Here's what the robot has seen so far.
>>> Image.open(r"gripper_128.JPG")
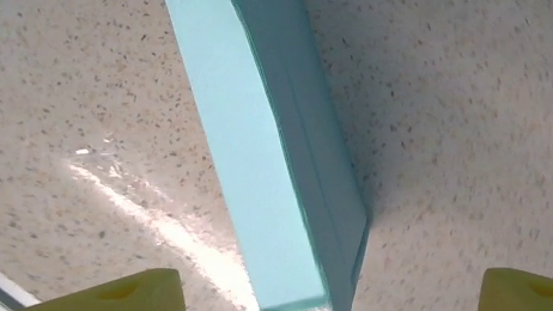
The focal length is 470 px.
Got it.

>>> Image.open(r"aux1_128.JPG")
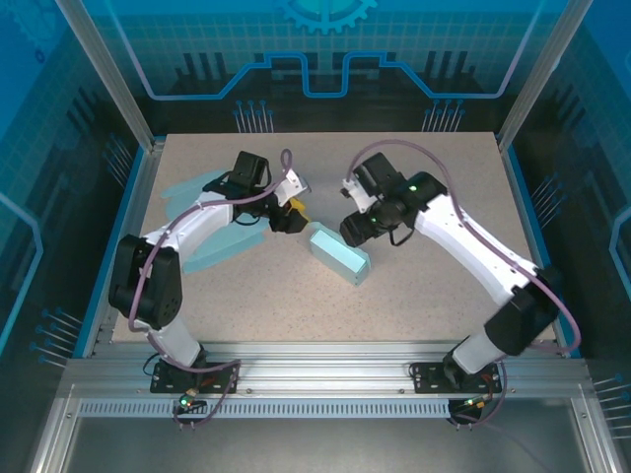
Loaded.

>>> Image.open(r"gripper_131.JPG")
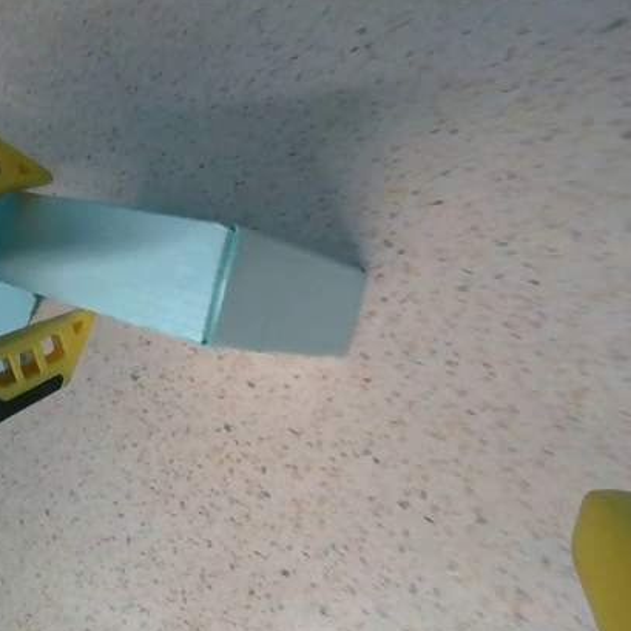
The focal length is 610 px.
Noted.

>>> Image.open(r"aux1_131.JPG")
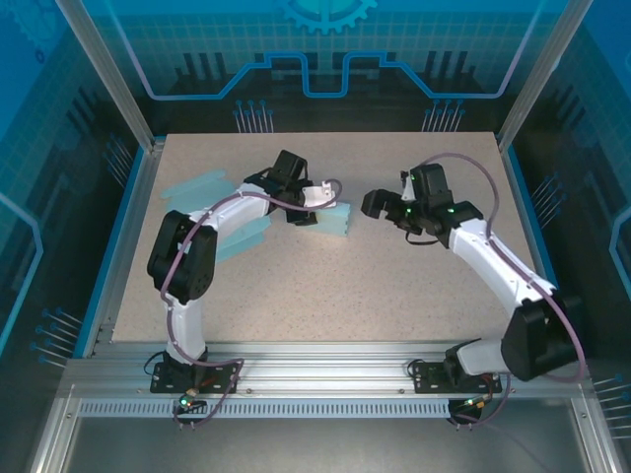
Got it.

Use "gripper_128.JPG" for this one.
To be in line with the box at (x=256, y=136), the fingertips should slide 2.9 cm left.
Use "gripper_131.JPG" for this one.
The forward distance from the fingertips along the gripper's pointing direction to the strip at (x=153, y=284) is 11.8 cm.
